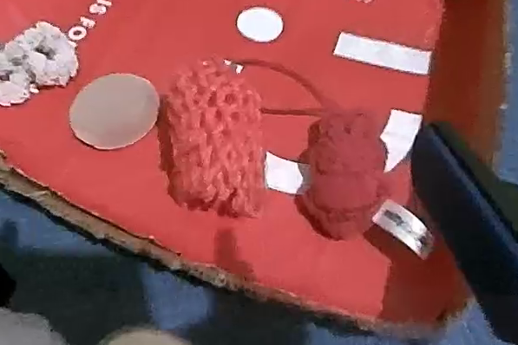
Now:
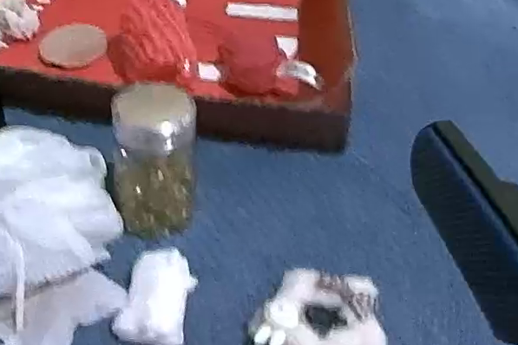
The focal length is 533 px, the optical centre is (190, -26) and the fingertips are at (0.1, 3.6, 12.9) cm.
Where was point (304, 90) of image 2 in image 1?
[402, 260]
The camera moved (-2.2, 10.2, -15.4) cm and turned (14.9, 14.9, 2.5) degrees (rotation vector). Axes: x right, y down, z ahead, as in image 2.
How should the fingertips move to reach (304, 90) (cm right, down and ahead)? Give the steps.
In image 1: (402, 260)
Lens distortion: too large to triangulate
Depth ≈ 35.9 cm
Right of the camera ≈ 7.9 cm
Down from the camera ≈ 8.1 cm
From the fingertips = (right, down, depth) − fingertips = (7.9, 8.1, 35.9) − (0.1, 3.6, 12.9) = (7.8, 4.5, 23.0) cm
Would closing now pinch that exact spot? no
